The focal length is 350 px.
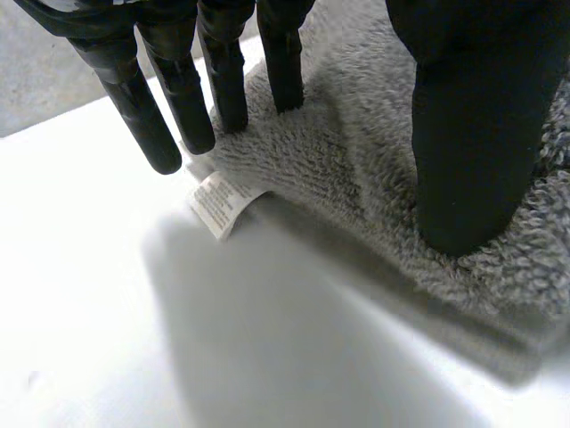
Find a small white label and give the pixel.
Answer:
(222, 203)

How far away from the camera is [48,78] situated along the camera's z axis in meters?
0.508

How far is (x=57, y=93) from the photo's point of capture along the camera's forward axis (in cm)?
52.0

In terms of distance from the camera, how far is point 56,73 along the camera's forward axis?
51.0 cm

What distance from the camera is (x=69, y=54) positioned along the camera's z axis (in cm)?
51.0

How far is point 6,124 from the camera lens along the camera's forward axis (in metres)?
0.503

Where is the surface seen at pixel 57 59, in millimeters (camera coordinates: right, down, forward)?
(-333, -230, 504)

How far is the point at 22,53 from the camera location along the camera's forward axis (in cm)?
48.3

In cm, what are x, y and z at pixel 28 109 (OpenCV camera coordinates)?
(-37.9, -15.9, 51.0)

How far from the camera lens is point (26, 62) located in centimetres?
48.8

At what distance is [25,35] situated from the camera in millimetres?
476
